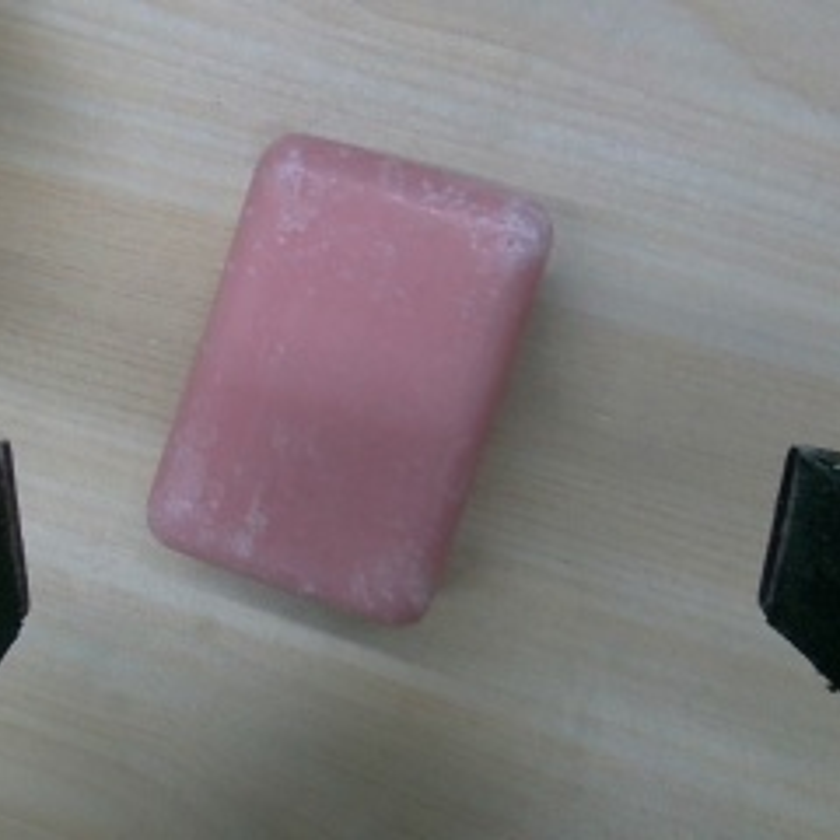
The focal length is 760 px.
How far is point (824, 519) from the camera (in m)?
0.083
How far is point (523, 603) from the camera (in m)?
0.152
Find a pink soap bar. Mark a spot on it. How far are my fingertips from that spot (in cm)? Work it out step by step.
Where the fingertips would meet: at (380, 463), depth ≈ 11.2 cm
Pink soap bar: at (390, 253), depth ≈ 12.6 cm
Forward = object depth - fingertip depth = 12.6 - 11.2 = 1.4 cm
Right of the fingertips ≈ 0.3 cm
Down from the fingertips ≈ -3.4 cm
Straight-line distance = √(forward² + right² + down²) = √(1.4² + 0.3² + (-3.4)²) = 3.7 cm
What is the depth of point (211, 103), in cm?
16.1
